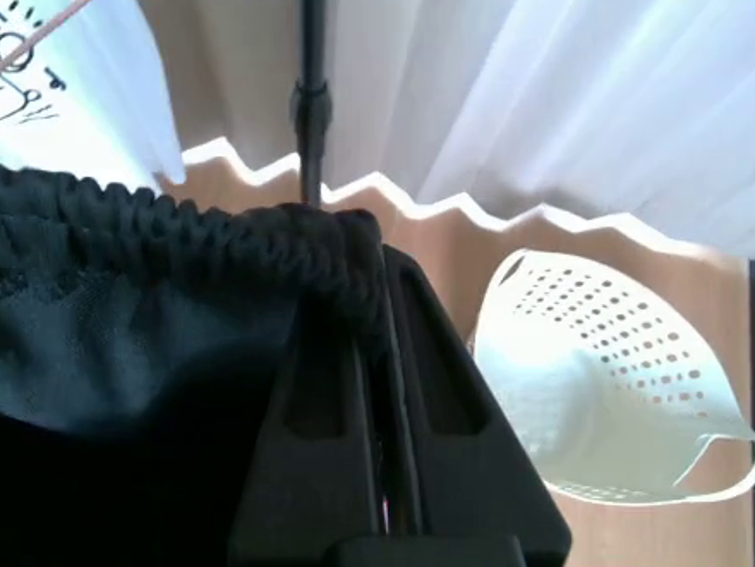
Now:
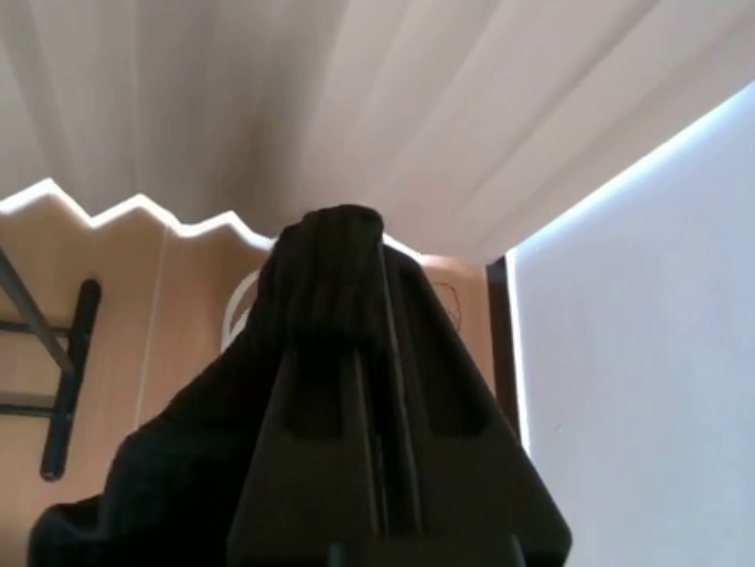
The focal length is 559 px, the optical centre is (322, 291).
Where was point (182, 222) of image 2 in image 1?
[416, 202]
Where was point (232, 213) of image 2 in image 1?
[465, 195]
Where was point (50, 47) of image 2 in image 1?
[338, 33]
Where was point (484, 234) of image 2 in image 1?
[752, 227]
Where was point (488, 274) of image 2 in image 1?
[751, 269]
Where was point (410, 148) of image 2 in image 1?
[691, 126]
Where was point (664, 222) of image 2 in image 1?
out of view
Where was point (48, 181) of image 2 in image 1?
[296, 160]
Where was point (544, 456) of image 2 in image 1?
out of view
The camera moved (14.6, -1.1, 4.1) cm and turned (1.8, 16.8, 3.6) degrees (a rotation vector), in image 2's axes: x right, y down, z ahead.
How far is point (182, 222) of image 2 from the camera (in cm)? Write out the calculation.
In image 1: (416, 202)
Lens distortion: small
With the camera's turn undone = (416, 202) rotated by (-1.8, -16.8, -3.6) degrees = (246, 220)
Parallax in x = 246 - 182 = 64 px
Pixels from centre = 246 - 322 = -76 px
Depth = (focal length × move right - pixels from centre × move ahead) / parallax = (559 × 14.6 - (-76) × 4.1) / 64 = (8161.4 - (-311.6)) / 64 = 8473 / 64 = 132.4 cm
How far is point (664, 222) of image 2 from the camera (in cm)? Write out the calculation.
In image 1: out of view, so can't triangulate
Depth ≈ 98.7 cm
